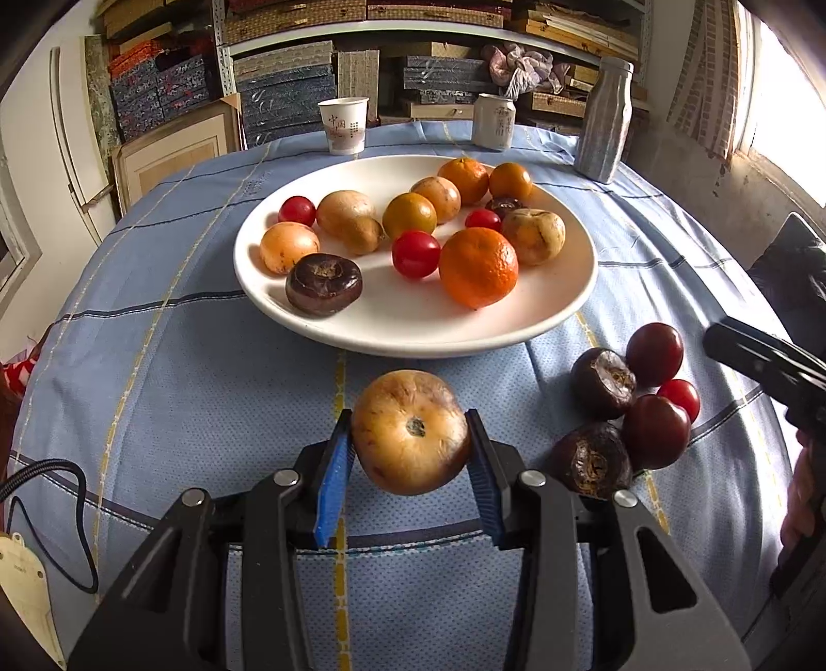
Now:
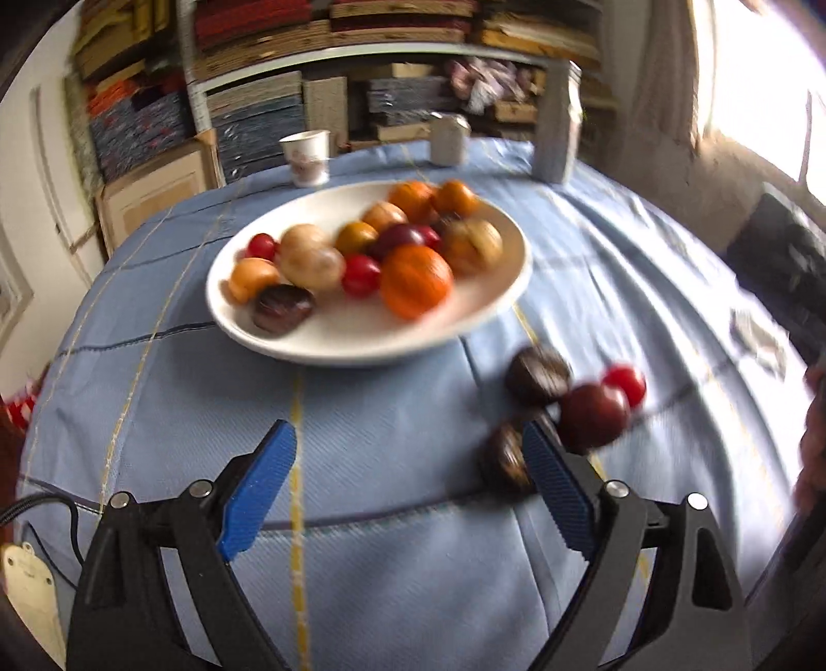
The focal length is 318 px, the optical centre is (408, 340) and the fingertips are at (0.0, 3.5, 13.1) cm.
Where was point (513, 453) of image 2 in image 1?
[585, 468]
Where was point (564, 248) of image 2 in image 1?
[615, 249]
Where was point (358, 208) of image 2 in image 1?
[407, 180]
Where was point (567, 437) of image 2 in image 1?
[632, 453]
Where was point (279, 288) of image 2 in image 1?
[320, 259]
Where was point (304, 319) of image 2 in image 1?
[349, 298]
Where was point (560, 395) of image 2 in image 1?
[627, 407]
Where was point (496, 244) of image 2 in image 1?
[562, 236]
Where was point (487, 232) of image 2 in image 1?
[555, 222]
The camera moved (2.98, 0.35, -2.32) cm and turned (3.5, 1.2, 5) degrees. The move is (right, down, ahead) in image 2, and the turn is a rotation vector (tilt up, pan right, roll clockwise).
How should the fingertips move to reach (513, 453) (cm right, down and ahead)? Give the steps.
Match in image 1: (585, 468)
Lens distortion: too large to triangulate
Estimated depth ~ 13.3 cm
Right of the camera ~ 4.8 cm
Down from the camera ~ 5.2 cm
From the fingertips = (right, down, depth) - fingertips = (4.8, 5.2, 13.3) - (0.0, 3.5, 13.1) = (4.8, 1.7, 0.2) cm
If I closed now, would that point be between the fingertips? maybe
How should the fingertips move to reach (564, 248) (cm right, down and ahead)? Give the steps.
Match in image 1: (615, 249)
Lens distortion: too large to triangulate
Estimated depth ~ 28.5 cm
Right of the camera ~ 15.8 cm
Down from the camera ~ -9.3 cm
From the fingertips = (right, down, depth) - fingertips = (15.8, -9.3, 28.5) - (0.0, 3.5, 13.1) = (15.8, -12.8, 15.4) cm
If I closed now, would that point be between the fingertips? no
